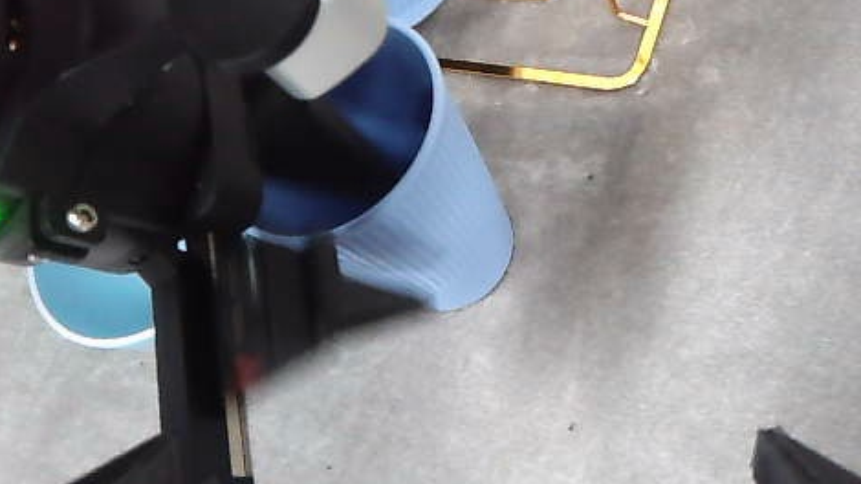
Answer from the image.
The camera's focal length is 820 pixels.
Checking alignment with the cup located at (433, 209): does the arm go left or right?
Left.

Does the TCP fall short of the cup located at (433, 209) after 0.3 meters along its heading? (Y/N)
N.

